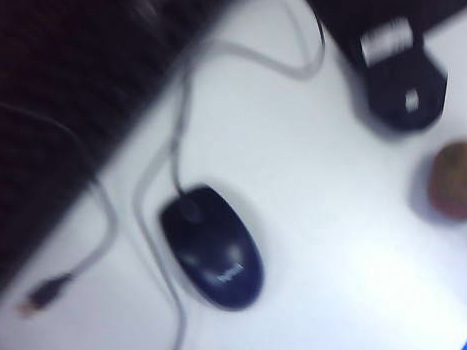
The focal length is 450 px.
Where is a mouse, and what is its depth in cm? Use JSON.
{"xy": [211, 243], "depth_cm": 36.3}
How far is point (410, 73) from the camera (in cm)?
40.8
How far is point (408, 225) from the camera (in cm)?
41.8
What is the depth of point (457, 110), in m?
0.45
